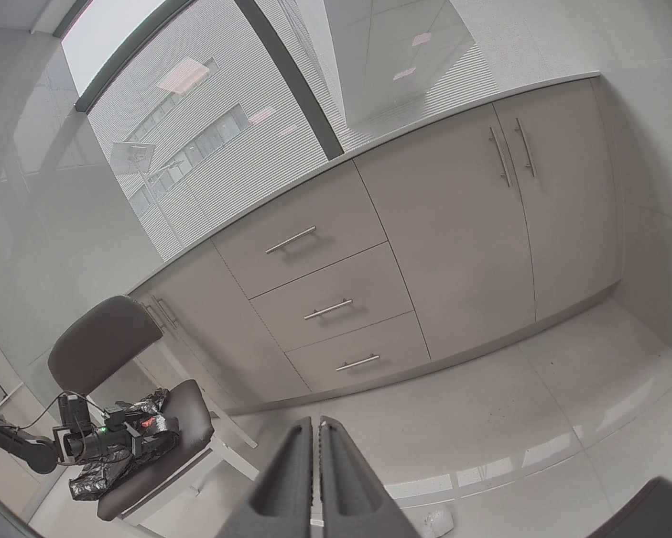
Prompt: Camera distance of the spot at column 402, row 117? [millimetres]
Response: 978 mm

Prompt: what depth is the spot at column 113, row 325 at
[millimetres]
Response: 561 mm

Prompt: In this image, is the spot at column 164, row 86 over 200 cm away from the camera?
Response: no

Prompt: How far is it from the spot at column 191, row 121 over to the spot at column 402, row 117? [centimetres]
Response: 99.3 cm

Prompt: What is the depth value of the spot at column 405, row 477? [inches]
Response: 21.3 in

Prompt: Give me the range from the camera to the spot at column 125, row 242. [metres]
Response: 1.105 m

